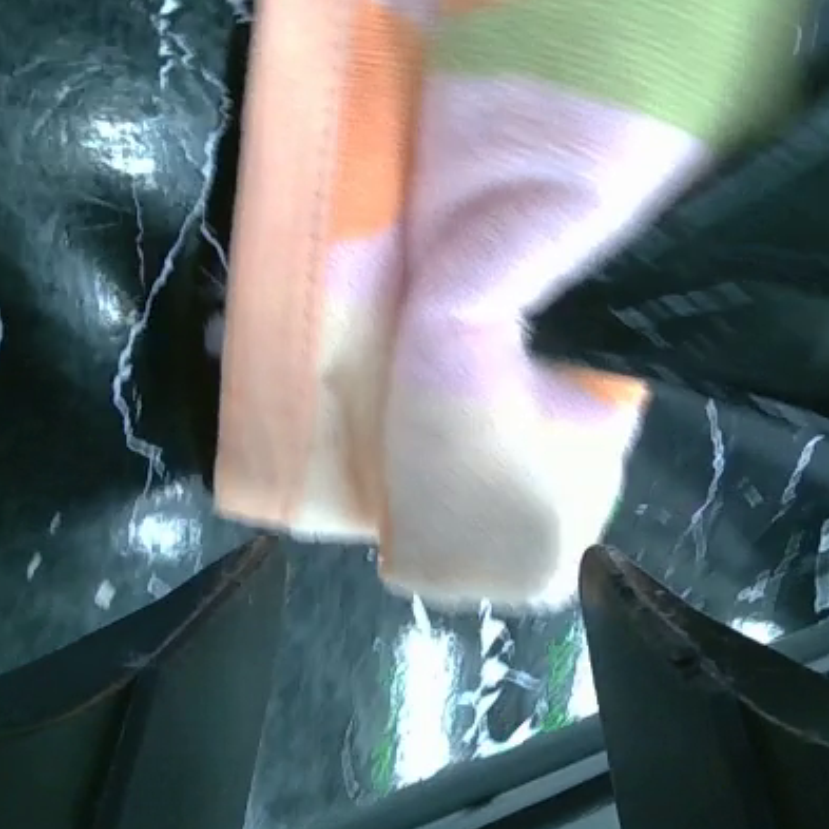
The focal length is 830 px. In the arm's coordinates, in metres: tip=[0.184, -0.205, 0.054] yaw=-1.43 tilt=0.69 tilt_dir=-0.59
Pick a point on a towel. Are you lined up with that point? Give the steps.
Towel: at (469, 114)
Where the gripper would land if lowered vertically: (425, 560)
Error right in the picture: about 0.008 m
Error up in the picture: about 0.077 m
Picture right, in the arm's axes = (cos(yaw), sin(yaw)) = (cos(-1.43), sin(-1.43)) = (0.140, -0.990)
Picture up, in the arm's axes = (-sin(yaw), cos(yaw)) = (0.990, 0.140)
Move = error right * picture right + error up * picture up = 0.008 * (0.140, -0.990) + 0.077 * (0.990, 0.140) = (0.077, 0.003) m
New position = tip + move = (0.184, -0.205) + (0.077, 0.003) = (0.261, -0.202) m
Distance to move = sqrt(0.077^2 + 0.003^2) = 0.077 m
Lined up (within 0.02 m)? 0.077 >= 0.02, so no
